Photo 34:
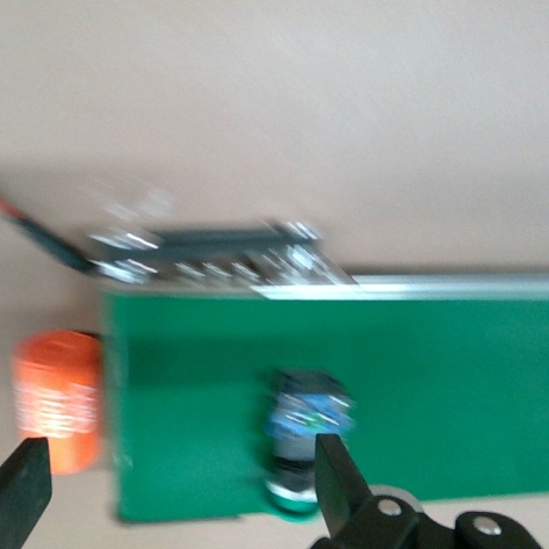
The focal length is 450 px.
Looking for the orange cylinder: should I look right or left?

left

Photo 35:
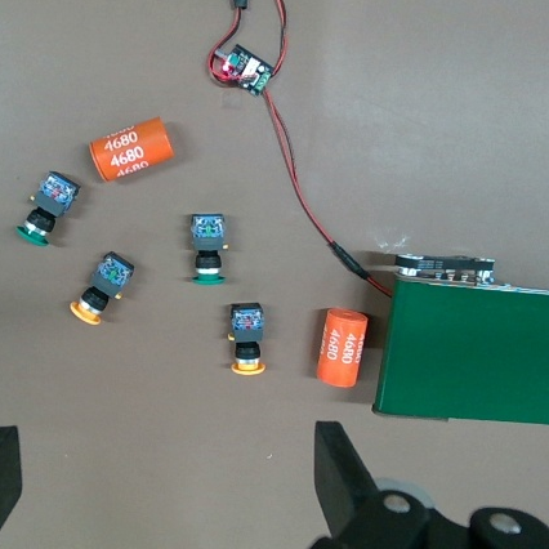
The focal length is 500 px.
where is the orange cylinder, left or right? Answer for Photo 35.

left

